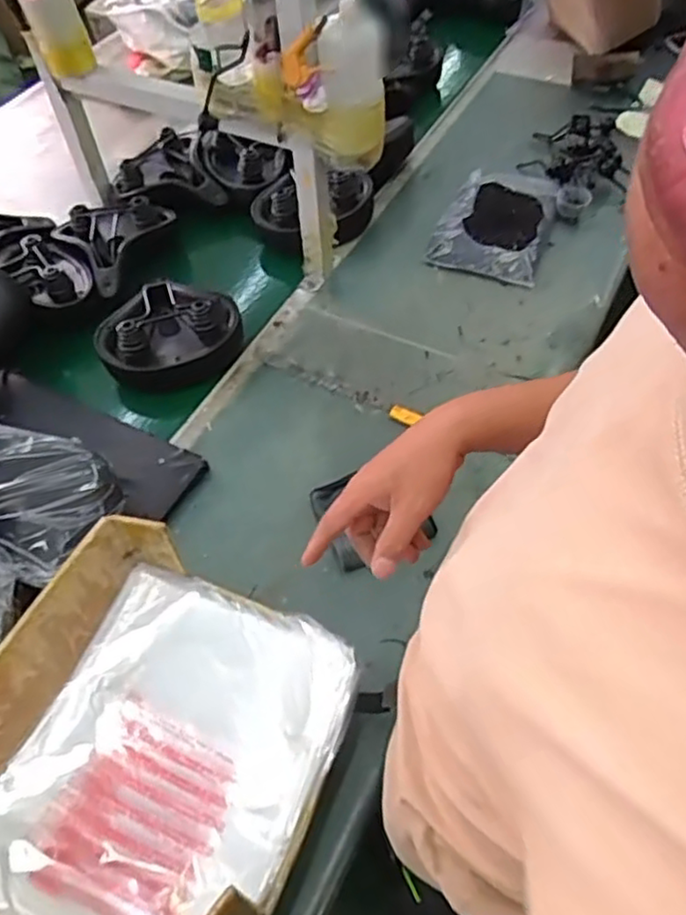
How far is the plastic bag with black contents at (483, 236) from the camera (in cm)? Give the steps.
Edge pixels: (445, 211), (548, 237)
Physical size ≈ 21.1 cm
Size in the image = √((548 - 445)² + (237 - 211)²) = 106 px
Focal length ≈ 680 px
Distance = focal length × physical size / size in the image = 680 × 21.1 / 106 = 135.4 cm
